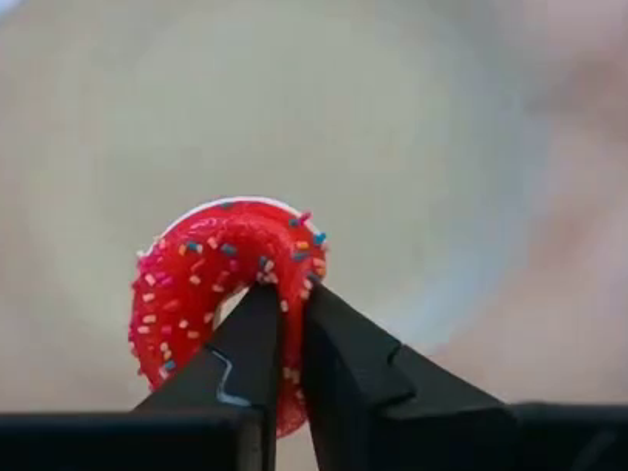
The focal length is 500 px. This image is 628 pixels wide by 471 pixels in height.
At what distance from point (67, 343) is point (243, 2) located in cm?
15.5

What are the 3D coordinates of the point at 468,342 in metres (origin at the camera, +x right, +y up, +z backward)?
(0.063, -0.044, -0.218)

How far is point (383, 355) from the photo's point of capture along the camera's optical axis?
7.4 centimetres

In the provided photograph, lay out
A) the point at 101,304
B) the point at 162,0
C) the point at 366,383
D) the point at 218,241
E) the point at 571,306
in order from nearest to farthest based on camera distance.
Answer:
the point at 366,383
the point at 218,241
the point at 162,0
the point at 101,304
the point at 571,306

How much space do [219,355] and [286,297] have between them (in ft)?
0.094

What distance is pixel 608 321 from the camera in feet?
0.742

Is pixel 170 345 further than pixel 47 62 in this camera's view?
No

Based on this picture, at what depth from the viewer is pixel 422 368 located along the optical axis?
7.1 centimetres

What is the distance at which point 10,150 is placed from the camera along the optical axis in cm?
18.5

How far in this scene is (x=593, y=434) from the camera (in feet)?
0.122

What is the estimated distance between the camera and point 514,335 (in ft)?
0.724

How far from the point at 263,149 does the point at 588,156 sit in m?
0.127

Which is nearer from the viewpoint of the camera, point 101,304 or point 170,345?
point 170,345

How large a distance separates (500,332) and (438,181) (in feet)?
0.231

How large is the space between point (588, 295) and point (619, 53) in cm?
9.6

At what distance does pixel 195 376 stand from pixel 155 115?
146 mm

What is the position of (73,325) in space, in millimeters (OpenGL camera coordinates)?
(-102, -38, -201)

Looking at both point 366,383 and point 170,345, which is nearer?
point 366,383

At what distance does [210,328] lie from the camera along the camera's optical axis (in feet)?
0.351

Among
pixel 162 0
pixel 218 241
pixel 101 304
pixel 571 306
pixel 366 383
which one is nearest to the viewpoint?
pixel 366 383

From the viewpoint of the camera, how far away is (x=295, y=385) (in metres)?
0.097

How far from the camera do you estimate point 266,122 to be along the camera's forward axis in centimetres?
19.1

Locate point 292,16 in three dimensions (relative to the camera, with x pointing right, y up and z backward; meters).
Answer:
(-0.008, 0.081, -0.184)
